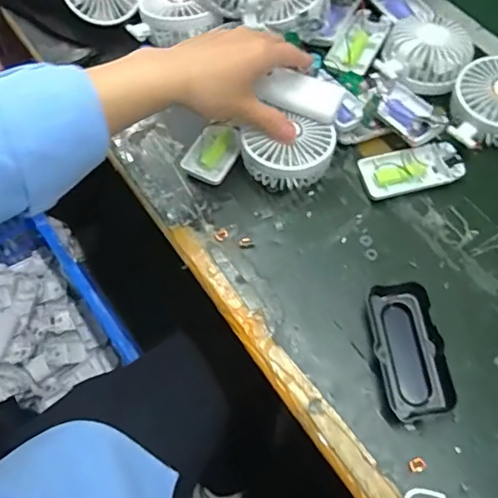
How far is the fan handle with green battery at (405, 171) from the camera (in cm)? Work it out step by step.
Edges: (362, 181), (461, 157)
Actual size ≈ 9.7 cm
Size in the image = √((461 - 362)² + (181 - 157)²) = 102 px
Focal length ≈ 510 px
Depth = focal length × actual size / size in the image = 510 × 9.7 / 102 = 48.5 cm
